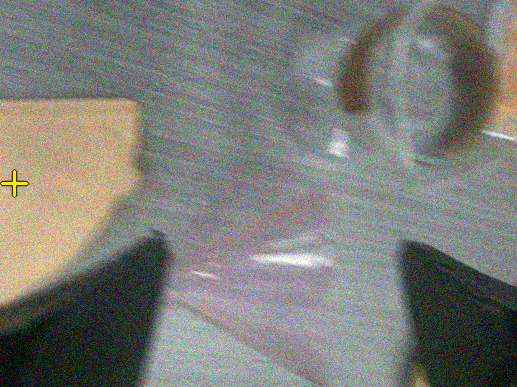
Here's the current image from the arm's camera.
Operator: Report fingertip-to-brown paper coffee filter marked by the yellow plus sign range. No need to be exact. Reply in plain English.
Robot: Around 17 cm to the brown paper coffee filter marked by the yellow plus sign.
